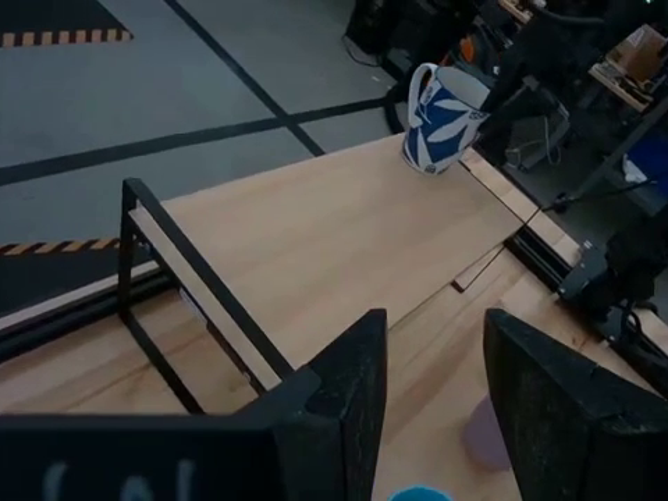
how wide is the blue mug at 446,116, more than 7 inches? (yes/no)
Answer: no
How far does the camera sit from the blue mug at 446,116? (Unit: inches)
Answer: about 19.9 inches
